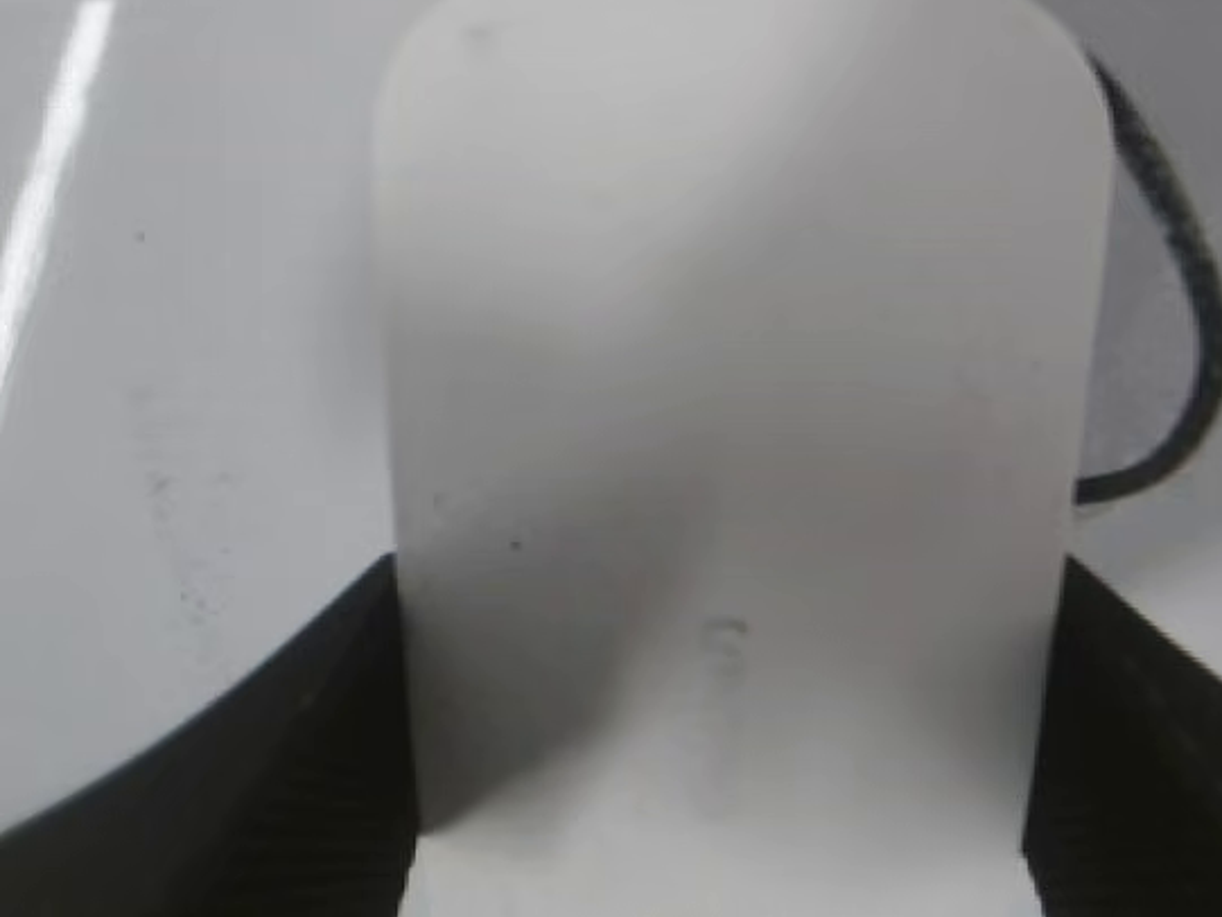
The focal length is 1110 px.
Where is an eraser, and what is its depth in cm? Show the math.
Position in the image: (723, 344)
Endpoints: (394, 468), (1078, 468)
Apparent span = 1078 - 394 = 684 px
Real span ≈ 6.0 cm
Distance = focal length · real span / apparent span = 1110 · 6.0 / 684 = 9.7 cm
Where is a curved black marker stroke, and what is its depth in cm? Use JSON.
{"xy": [1216, 328], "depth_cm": 13.2}
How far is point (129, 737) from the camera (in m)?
0.177
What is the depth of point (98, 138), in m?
0.142
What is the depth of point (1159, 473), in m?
0.139
